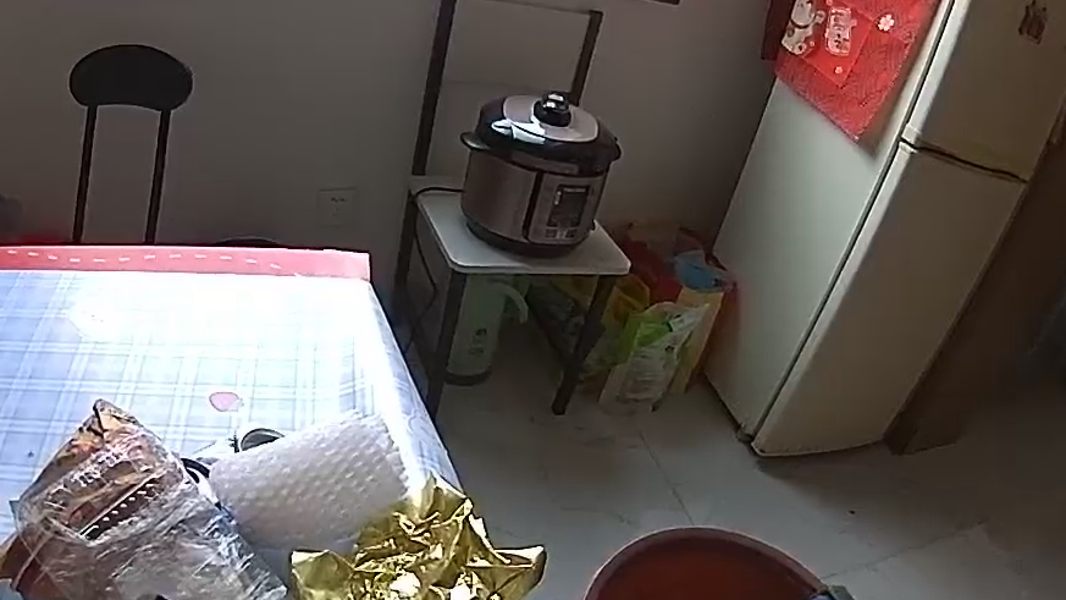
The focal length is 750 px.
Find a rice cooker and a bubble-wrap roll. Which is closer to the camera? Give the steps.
Rice cooker: at (540, 154), depth ~ 130.7 cm
Bubble-wrap roll: at (303, 491), depth ~ 46.7 cm
Comparison: 46.7 < 130.7
Closer to the camera: bubble-wrap roll
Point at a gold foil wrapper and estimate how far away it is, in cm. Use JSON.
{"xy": [425, 573], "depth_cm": 46.0}
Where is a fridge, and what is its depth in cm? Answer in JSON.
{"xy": [852, 248], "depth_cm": 142.6}
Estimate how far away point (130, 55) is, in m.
1.125
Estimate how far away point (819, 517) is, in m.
1.679
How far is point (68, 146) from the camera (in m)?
1.343
